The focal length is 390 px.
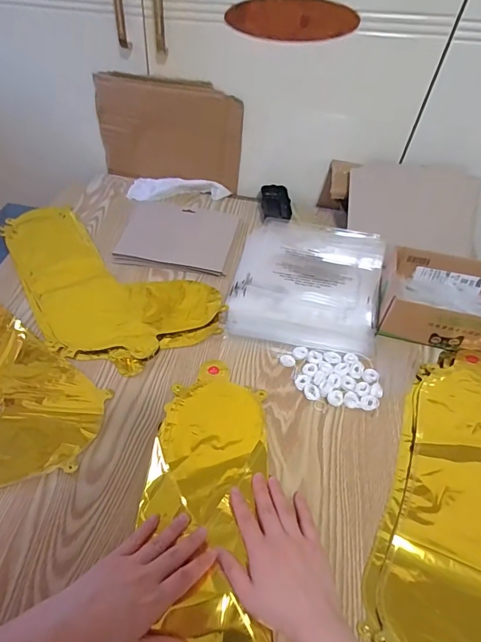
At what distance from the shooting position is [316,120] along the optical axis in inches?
30.56

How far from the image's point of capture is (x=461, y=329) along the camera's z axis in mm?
551

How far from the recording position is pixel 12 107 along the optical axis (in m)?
1.041

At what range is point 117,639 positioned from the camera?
0.278 metres

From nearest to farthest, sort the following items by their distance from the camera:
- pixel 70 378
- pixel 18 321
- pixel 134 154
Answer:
pixel 70 378 → pixel 18 321 → pixel 134 154

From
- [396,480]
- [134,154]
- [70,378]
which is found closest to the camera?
[396,480]

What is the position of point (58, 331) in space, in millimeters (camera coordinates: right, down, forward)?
(-266, 17, 545)

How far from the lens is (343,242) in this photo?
735mm

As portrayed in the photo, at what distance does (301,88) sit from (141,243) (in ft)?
1.241

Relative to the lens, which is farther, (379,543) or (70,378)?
(70,378)

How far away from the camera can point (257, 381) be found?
0.520 m

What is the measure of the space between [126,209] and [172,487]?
571 millimetres

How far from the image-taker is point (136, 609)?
0.295 meters

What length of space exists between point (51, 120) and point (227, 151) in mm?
678

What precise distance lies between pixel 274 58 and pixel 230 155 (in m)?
0.159

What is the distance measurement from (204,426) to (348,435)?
0.581 feet

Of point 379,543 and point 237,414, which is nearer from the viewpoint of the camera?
point 379,543

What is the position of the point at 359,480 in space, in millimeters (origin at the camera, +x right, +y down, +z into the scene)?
(134, 185, 438)

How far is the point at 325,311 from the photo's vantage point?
61.3 cm

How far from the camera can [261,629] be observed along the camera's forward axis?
1.053 ft

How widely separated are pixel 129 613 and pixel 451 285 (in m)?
0.616

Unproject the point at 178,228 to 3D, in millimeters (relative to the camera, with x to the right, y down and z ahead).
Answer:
(-119, -166, 749)

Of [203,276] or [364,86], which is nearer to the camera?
[203,276]
